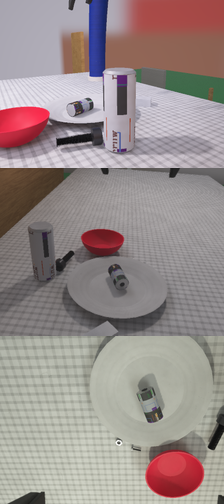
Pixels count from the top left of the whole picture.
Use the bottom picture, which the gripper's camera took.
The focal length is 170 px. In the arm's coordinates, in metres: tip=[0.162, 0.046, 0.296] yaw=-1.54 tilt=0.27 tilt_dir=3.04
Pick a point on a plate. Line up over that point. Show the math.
Plate: pixel (158, 369)
Where the gripper would land: (139, 399)
Error right in the picture: about 0.032 m
Error up in the picture: about 0.050 m
Picture right, in the arm's axes = (cos(yaw), sin(yaw)) = (cos(-1.54), sin(-1.54)) = (0.031, -1.000)
Picture up, in the arm's axes = (-sin(yaw), cos(yaw)) = (1.000, 0.031)
Move = error right * picture right + error up * picture up = 0.032 * (0.031, -1.000) + 0.050 * (1.000, 0.031) = (0.051, -0.030) m
Target = tip + move = (0.162, 0.046) + (0.051, -0.030) = (0.213, 0.016) m
Distance to move = sqrt(0.051^2 + (-0.030)^2) = 0.059 m
Lined up before moving (within 0.02 m)? 0.059 >= 0.02, so no
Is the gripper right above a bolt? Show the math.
Bolt: pixel (135, 449)
Where the gripper would land: (139, 399)
Error right in the picture: about -0.007 m
Error up in the picture: about -0.123 m
Picture right, in the arm's axes = (cos(yaw), sin(yaw)) = (cos(-1.54), sin(-1.54)) = (0.031, -1.000)
Picture up, in the arm's axes = (-sin(yaw), cos(yaw)) = (1.000, 0.031)
Move = error right * picture right + error up * picture up = -0.007 * (0.031, -1.000) + (-0.123) * (1.000, 0.031) = (-0.123, 0.003) m
Target = tip + move = (0.162, 0.046) + (-0.123, 0.003) = (0.039, 0.049) m
Distance to move = sqrt((-0.123)^2 + 0.003^2) = 0.123 m
Lined up (within 0.02 m)? 0.123 >= 0.02, so no
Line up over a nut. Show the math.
Nut: pixel (118, 443)
Where the gripper would land: (139, 399)
Error right in the picture: about -0.044 m
Error up in the picture: about -0.112 m
Picture right, in the arm's axes = (cos(yaw), sin(yaw)) = (cos(-1.54), sin(-1.54)) = (0.031, -1.000)
Picture up, in the arm's axes = (-sin(yaw), cos(yaw)) = (1.000, 0.031)
Move = error right * picture right + error up * picture up = -0.044 * (0.031, -1.000) + (-0.112) * (1.000, 0.031) = (-0.113, 0.041) m
Target = tip + move = (0.162, 0.046) + (-0.113, 0.041) = (0.049, 0.087) m
Distance to move = sqrt((-0.113)^2 + 0.041^2) = 0.120 m
Lined up before moving (within 0.02 m)? 0.120 >= 0.02, so no
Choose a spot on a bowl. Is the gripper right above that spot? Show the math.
Bowl: pixel (174, 474)
Where the gripper would land: (139, 399)
Error right in the picture: about 0.090 m
Error up in the picture: about -0.191 m
Picture right, in the arm's axes = (cos(yaw), sin(yaw)) = (cos(-1.54), sin(-1.54)) = (0.031, -1.000)
Picture up, in the arm's axes = (-sin(yaw), cos(yaw)) = (1.000, 0.031)
Move = error right * picture right + error up * picture up = 0.090 * (0.031, -1.000) + (-0.191) * (1.000, 0.031) = (-0.188, -0.096) m
Target = tip + move = (0.162, 0.046) + (-0.188, -0.096) = (-0.026, -0.050) m
Distance to move = sqrt((-0.188)^2 + (-0.096)^2) = 0.211 m
Lined up (within 0.02 m)? 0.211 >= 0.02, so no
